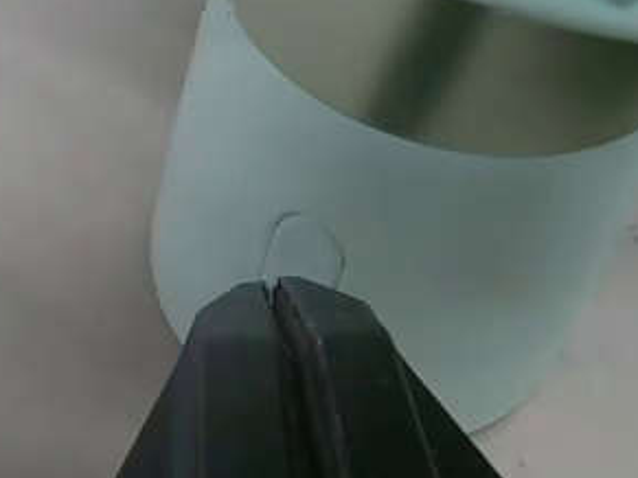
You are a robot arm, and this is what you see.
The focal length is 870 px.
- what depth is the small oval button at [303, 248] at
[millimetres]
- approximately 116 mm
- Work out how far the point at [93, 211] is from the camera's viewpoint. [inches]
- approximately 6.1 in
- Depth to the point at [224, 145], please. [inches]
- approximately 4.6 in
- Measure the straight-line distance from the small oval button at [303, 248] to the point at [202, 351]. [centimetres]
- approximately 3.9 cm
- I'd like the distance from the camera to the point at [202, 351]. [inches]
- approximately 3.1 in
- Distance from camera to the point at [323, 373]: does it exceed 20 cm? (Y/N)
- N
